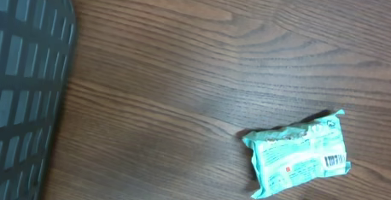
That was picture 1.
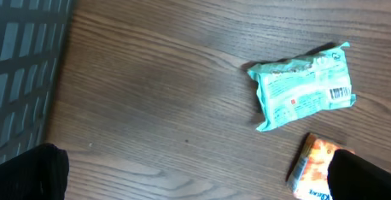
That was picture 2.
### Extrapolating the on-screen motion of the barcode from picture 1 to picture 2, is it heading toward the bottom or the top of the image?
the top

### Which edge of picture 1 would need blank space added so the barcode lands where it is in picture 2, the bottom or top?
bottom

